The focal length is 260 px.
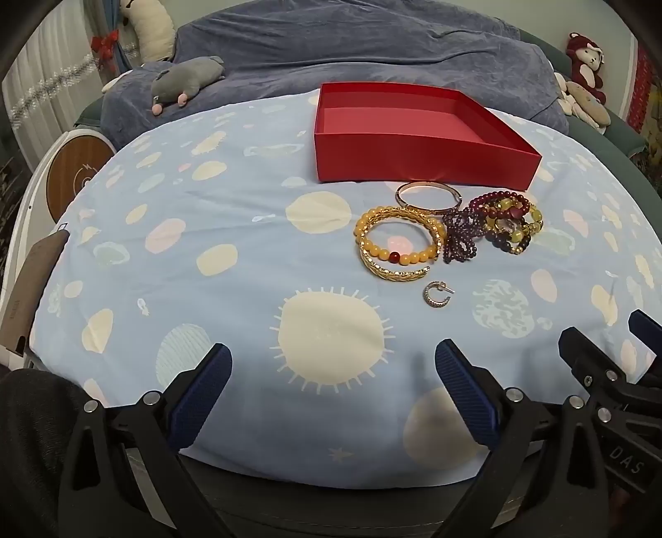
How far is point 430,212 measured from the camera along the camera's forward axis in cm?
19.4

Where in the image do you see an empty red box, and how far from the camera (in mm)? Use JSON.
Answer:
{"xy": [418, 155], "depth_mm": 204}

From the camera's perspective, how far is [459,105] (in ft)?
1.095

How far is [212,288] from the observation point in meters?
0.167

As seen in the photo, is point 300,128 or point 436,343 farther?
point 300,128

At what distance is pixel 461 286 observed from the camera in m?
0.158

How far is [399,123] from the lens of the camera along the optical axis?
0.321 metres

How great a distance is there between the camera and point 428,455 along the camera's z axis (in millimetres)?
98

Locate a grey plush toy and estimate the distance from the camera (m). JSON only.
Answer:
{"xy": [186, 81], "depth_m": 0.725}

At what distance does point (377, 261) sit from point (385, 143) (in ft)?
0.346

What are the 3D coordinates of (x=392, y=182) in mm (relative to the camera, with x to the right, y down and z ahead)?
(58, -83, 229)

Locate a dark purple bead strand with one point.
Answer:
[459, 238]

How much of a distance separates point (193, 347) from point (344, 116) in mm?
366

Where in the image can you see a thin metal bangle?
[428, 197]

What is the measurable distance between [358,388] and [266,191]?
190 mm

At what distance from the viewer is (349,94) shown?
0.351m

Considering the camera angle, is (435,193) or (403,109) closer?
(435,193)

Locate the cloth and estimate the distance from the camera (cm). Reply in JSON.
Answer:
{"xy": [207, 269], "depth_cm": 17.8}

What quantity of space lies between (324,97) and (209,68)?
3.257 feet

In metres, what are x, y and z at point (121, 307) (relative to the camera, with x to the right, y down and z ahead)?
(-0.176, 0.033, 0.159)

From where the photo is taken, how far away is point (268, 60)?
0.964m

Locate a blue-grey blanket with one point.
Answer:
(352,46)

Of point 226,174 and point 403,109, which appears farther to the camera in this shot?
point 403,109
